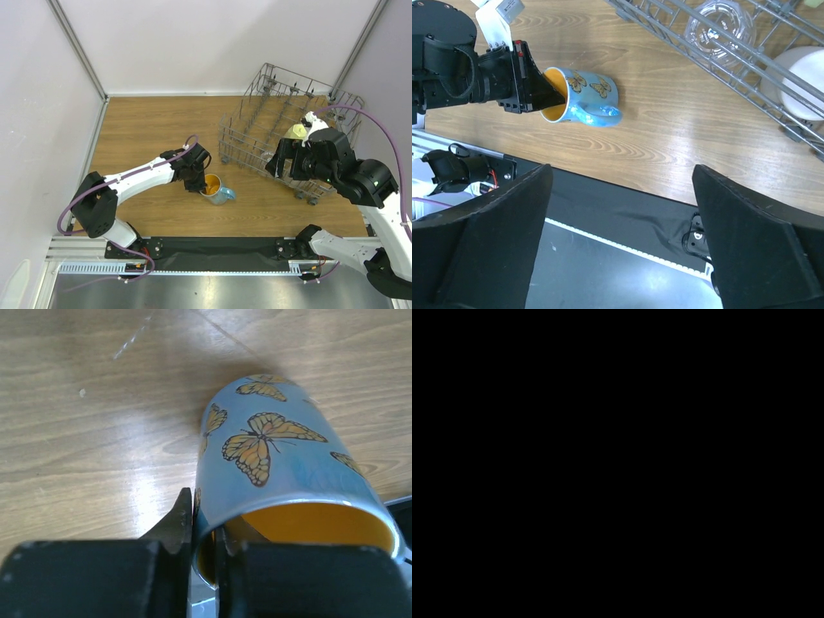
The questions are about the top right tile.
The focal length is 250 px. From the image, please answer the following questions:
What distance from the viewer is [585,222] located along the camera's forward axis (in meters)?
0.51

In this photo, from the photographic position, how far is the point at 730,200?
0.309ft

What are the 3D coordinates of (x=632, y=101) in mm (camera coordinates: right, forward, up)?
(22, 473, 103)

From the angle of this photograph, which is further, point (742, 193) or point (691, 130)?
point (691, 130)

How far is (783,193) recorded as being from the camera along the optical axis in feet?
1.26

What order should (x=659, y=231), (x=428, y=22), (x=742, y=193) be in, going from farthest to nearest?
(x=659, y=231)
(x=428, y=22)
(x=742, y=193)

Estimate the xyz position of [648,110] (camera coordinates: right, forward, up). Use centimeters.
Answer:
(5.1, 46.2, 8.4)

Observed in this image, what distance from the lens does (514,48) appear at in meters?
0.35

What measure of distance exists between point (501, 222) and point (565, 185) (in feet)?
1.49

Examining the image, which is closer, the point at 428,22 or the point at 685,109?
the point at 428,22

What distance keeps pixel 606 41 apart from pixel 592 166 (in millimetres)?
247

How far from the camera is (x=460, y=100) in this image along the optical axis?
0.972 feet

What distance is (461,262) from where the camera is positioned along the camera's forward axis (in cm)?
6.7

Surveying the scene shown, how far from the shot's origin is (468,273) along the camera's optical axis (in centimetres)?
7.0

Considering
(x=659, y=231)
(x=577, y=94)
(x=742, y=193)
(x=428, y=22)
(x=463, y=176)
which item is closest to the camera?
(x=742, y=193)

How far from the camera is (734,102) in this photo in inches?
16.07

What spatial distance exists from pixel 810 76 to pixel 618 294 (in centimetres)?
46.6

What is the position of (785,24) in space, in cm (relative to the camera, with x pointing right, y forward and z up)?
(24.7, 37.3, 19.7)

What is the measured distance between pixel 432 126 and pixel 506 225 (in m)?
0.77

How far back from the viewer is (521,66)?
1.158 ft

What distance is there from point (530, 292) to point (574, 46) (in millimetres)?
549

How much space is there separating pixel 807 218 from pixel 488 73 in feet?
1.20

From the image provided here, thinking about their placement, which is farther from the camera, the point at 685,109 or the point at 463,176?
the point at 463,176
